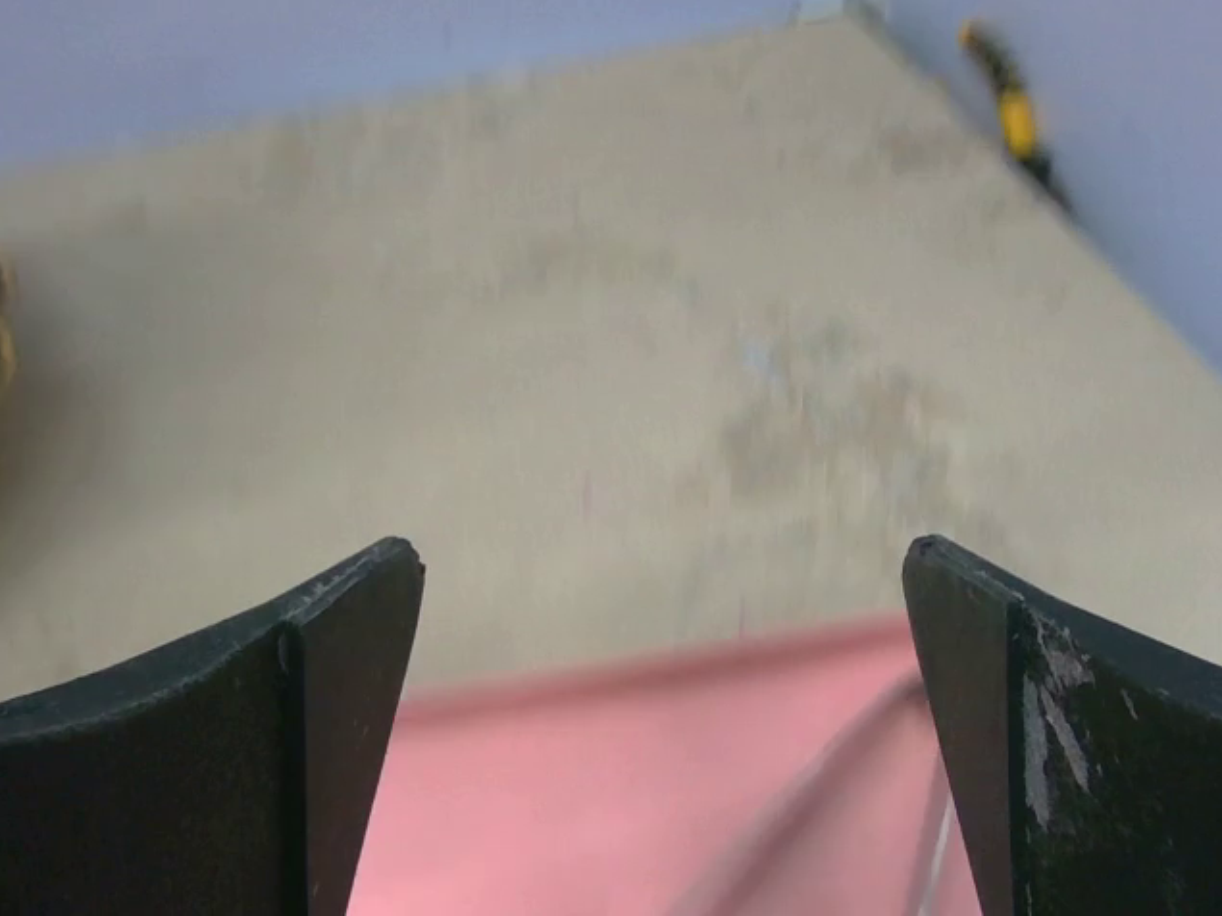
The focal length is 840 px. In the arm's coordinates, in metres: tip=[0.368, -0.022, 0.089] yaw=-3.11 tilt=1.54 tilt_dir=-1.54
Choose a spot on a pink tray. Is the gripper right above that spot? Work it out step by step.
Pink tray: pixel (647, 784)
Spot straight below the gripper: (678, 730)
Offset right in the picture: about -0.008 m
Offset up in the picture: about -0.014 m
Picture right, in the arm's axes = (cos(yaw), sin(yaw)) = (cos(-3.11), sin(-3.11)) = (-1.000, -0.032)
Picture up, in the arm's axes = (-sin(yaw), cos(yaw)) = (0.032, -1.000)
Move = offset right * picture right + offset up * picture up = -0.008 * (-1.000, -0.032) + (-0.014) * (0.032, -1.000) = (0.008, 0.014) m
Target = tip + move = (0.368, -0.022) + (0.008, 0.014) = (0.376, -0.008) m
Length of the move = sqrt(0.008^2 + 0.014^2) = 0.016 m
Lined up (within 0.02 m)? 0.016 < 0.02, so yes
